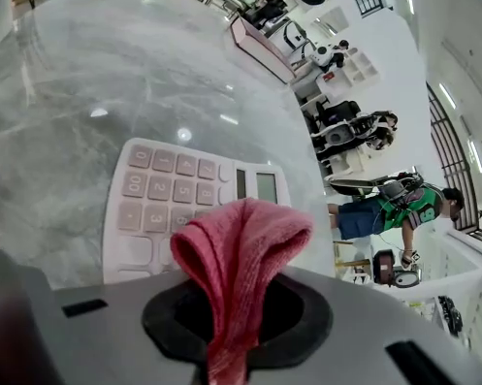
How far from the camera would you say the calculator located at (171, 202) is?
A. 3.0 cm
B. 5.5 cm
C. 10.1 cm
C
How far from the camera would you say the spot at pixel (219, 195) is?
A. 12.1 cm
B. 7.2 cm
A
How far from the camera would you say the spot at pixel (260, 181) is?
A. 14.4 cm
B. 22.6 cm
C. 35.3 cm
A
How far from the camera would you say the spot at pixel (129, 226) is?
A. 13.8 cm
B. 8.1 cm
B
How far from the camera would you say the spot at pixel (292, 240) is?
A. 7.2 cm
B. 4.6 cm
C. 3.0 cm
A
